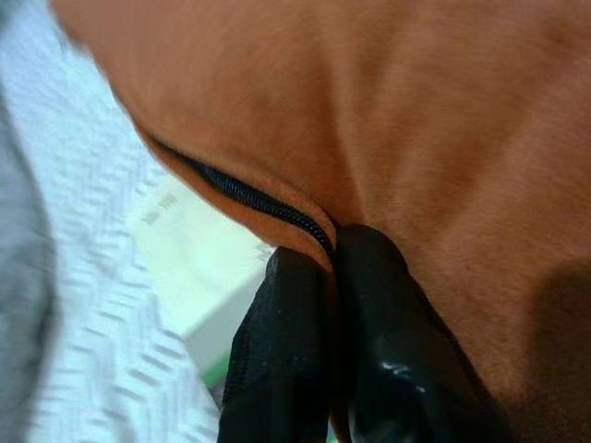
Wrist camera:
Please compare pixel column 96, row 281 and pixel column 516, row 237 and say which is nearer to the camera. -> pixel column 516, row 237
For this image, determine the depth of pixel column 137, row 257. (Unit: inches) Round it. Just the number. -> 13
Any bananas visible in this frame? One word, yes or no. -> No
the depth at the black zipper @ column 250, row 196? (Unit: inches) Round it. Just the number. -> 4
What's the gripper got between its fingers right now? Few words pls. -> edge of orange-brown fabric
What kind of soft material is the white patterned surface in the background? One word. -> Fabric
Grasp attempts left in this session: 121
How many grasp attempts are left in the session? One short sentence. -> There are 121 grasp attempts left.
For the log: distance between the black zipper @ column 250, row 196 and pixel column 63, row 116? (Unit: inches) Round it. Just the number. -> 20
